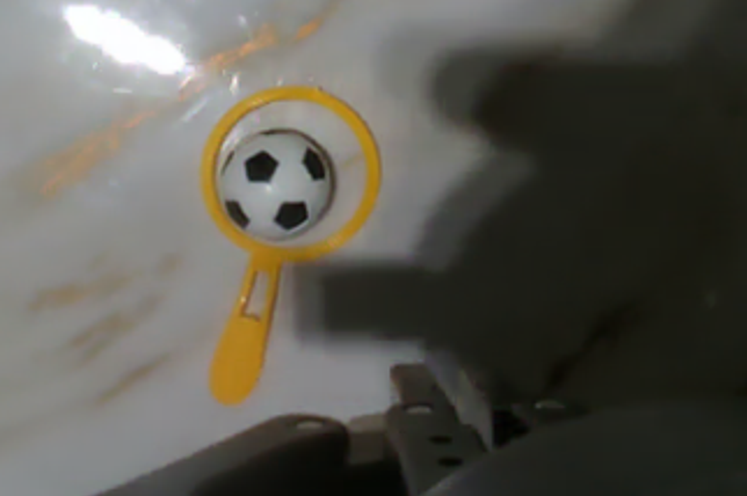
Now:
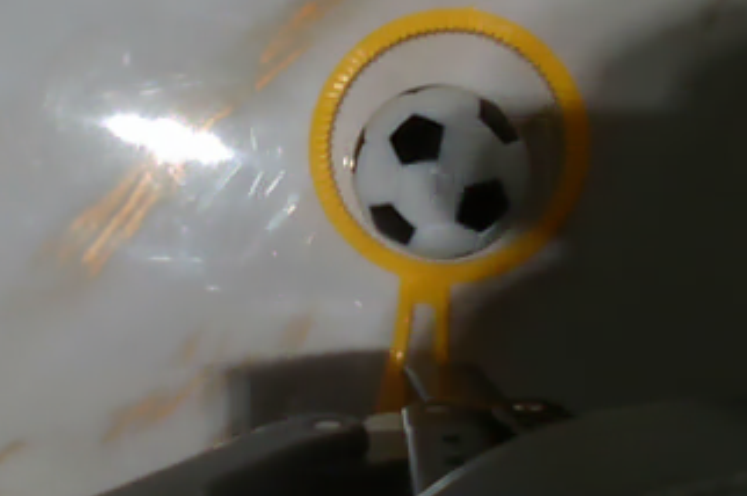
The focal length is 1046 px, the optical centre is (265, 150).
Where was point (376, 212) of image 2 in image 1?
[229, 204]
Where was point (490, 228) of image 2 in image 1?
[296, 227]
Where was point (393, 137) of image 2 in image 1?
[247, 161]
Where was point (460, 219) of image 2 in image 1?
[277, 220]
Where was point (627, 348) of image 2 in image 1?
[376, 316]
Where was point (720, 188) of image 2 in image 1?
[456, 228]
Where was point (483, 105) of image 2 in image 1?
[308, 154]
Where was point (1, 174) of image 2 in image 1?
out of view
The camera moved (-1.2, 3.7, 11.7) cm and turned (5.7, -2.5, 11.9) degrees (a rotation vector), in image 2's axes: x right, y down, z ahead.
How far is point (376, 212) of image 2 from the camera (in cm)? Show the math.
Same point in image 1: (229, 204)
Lens distortion: small
With the camera's turn undone = (229, 204) rotated by (-5.7, 2.5, -11.9) degrees = (297, 310)
Disparity in y = 310 - 212 = 98 px
Pixels from centre = 310 - 150 = 160 px
Depth = (focal length * move down - pixels from centre * move ahead) / disparity = (1046 * 3.7 - 160 * 11.7) / 98 = (3870.2 - 1872) / 98 = 1998.2 / 98 = 20.4 cm
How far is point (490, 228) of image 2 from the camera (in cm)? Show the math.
Same point in image 1: (296, 227)
Lens distortion: small
With the camera's turn undone = (296, 227) rotated by (-5.7, 2.5, -11.9) degrees = (368, 319)
Disparity in x = 368 - 490 = -122 px
Pixels from centre = 368 - 265 = 103 px
Depth = (focal length * move right - pixels from centre * move ahead) / disparity = (1046 * (-1.2) - 103 * 11.7) / (-122) = (-1255.2 - 1205.1) / (-122) = -2460.3 / (-122) = 20.2 cm
